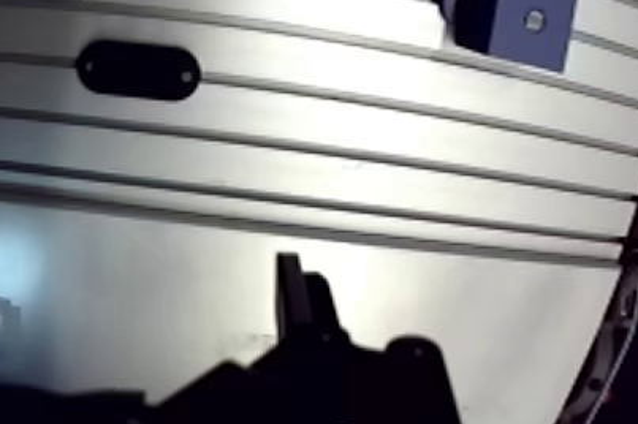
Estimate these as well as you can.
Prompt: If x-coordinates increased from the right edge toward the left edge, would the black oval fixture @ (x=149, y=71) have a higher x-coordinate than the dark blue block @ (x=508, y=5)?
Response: Yes

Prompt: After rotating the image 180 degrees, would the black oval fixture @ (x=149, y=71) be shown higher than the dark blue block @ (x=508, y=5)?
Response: Yes

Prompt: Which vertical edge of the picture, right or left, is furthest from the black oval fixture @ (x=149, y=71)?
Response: Right

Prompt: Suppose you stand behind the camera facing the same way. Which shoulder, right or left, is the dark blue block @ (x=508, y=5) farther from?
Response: Left

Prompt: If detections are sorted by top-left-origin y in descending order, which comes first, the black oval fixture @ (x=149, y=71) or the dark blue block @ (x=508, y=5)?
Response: The black oval fixture

